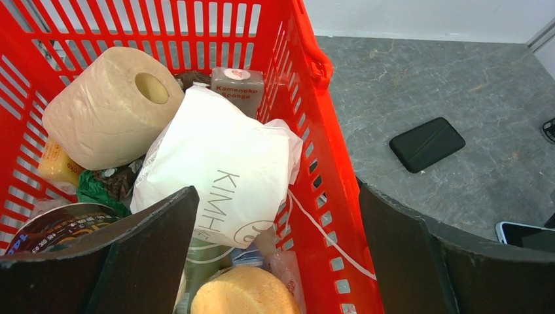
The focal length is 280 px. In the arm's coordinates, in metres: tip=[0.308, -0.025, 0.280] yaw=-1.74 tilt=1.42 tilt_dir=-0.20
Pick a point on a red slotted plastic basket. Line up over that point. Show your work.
Red slotted plastic basket: at (247, 34)
Where the gripper would land: (256, 256)
Error right in the picture ≈ -0.026 m
Error up in the picture ≈ 0.242 m
Picture right, in the arm's axes = (cos(yaw), sin(yaw)) = (cos(-1.74), sin(-1.74)) = (-0.168, -0.986)
Picture up, in the arm's axes = (-sin(yaw), cos(yaw)) = (0.986, -0.168)
Move = error right × picture right + error up × picture up = -0.026 × (-0.168, -0.986) + 0.242 × (0.986, -0.168) = (0.243, -0.015) m
New position = tip + move = (0.308, -0.025) + (0.243, -0.015) = (0.551, -0.040) m
Length of the move = √(0.243² + (-0.015)²) = 0.243 m
Already lined up (within 0.02 m)? 0.243 ≥ 0.02, so no
